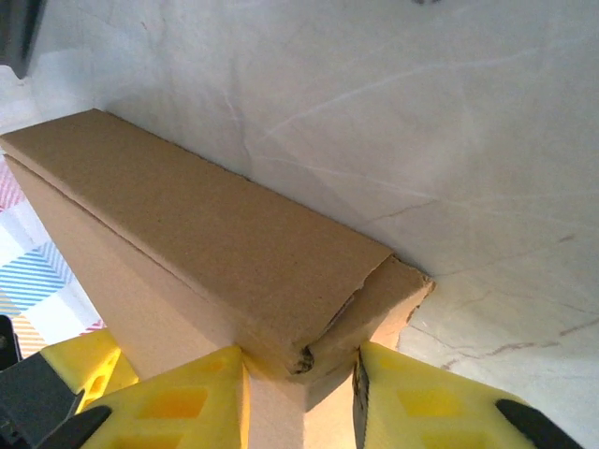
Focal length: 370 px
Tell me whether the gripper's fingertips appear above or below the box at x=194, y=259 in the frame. The gripper's fingertips appear below the box at x=194, y=259 in the frame.
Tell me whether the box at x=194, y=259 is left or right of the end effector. Pretty sure it's left.
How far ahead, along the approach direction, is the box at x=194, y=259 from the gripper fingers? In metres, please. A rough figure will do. Still 0.01 metres.
